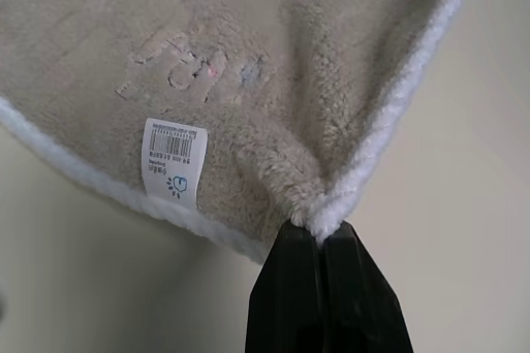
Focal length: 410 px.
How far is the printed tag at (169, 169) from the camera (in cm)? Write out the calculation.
Actual size ~ 3.0 cm
Edges: (165, 199), (178, 123)
Size in the image = sqrt((178 - 165)**2 + (199 - 123)**2) = 77 px
Distance = focal length * actual size / size in the image = 410 * 3.0 / 77 = 16.0 cm
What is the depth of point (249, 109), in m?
0.164
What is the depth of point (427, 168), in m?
0.236
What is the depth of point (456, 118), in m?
0.244
